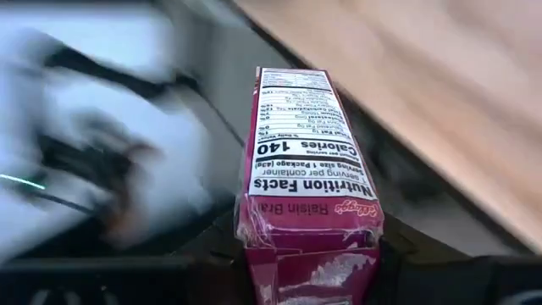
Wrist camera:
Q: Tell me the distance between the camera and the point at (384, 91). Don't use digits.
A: thirty-four centimetres
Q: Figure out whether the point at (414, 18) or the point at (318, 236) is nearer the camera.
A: the point at (318, 236)
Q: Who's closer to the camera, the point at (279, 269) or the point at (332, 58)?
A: the point at (279, 269)
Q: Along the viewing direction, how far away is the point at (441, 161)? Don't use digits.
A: thirty-one centimetres
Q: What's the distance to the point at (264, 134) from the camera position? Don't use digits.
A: nine centimetres
